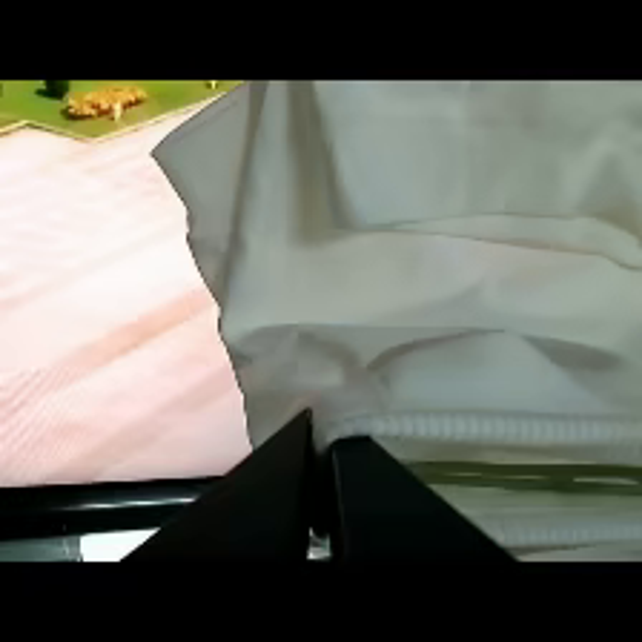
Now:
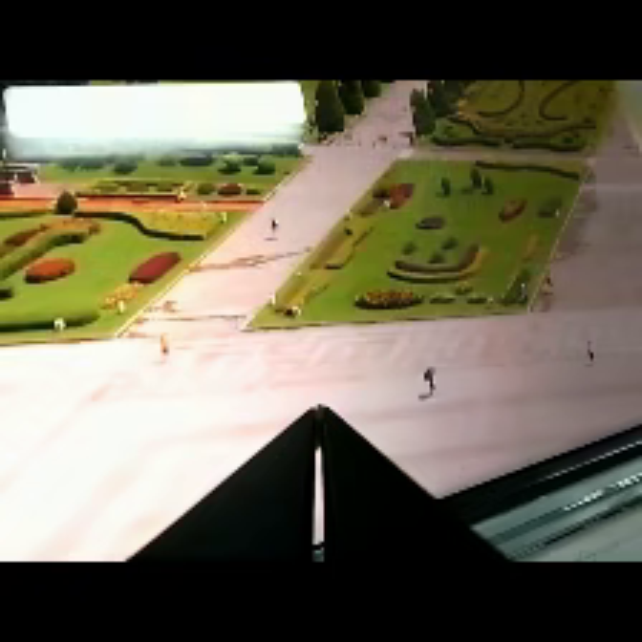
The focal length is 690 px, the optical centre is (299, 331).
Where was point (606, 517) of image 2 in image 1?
out of view
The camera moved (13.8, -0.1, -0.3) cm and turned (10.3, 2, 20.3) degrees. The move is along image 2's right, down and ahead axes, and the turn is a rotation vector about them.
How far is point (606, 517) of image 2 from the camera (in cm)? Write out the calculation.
Same point in image 1: out of view, so can't triangulate
Depth ≈ 58.9 cm
